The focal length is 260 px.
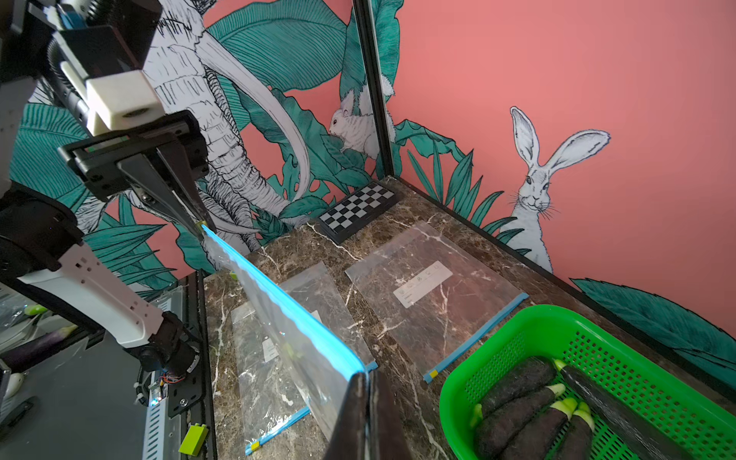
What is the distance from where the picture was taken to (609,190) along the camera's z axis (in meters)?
0.41

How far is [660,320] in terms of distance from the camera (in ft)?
1.40

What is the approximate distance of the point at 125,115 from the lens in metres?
0.17

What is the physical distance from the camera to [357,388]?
8.2cm

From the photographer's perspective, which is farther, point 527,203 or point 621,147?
point 527,203

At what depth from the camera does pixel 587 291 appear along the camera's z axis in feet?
1.69

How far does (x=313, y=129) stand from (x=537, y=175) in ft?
1.98

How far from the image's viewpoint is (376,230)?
2.504ft

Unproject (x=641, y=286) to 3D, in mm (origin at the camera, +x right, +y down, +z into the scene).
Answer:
(463, 78, 430)

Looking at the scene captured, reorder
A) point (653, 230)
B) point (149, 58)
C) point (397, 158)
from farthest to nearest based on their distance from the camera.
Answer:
point (397, 158)
point (149, 58)
point (653, 230)

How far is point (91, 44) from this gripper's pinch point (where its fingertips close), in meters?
0.24

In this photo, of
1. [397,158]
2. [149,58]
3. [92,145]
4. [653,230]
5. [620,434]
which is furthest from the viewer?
[397,158]

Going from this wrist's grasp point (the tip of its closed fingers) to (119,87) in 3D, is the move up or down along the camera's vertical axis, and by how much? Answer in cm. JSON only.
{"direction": "up", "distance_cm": 13.8}

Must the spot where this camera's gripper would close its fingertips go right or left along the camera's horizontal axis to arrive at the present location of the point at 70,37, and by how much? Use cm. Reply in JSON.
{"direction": "left", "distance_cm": 17.4}

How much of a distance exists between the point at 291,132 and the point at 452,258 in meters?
0.56

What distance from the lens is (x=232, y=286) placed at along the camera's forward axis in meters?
0.74

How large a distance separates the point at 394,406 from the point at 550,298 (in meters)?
0.57

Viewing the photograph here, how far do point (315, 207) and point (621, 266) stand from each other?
79.8 centimetres

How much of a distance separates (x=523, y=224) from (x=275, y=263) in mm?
654

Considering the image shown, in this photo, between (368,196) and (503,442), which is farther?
(368,196)

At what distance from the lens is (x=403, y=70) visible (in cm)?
69.2

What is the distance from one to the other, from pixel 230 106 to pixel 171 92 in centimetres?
12.2

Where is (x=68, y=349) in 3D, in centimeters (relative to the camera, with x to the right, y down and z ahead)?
(-81.2, 28.8, 70.2)

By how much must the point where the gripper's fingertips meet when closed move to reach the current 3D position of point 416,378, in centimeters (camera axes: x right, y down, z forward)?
(9.3, 19.1, 37.4)

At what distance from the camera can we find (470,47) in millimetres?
505

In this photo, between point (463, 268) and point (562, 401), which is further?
point (463, 268)

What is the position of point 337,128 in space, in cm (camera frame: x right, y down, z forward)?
(-8.7, -32.3, 82.7)
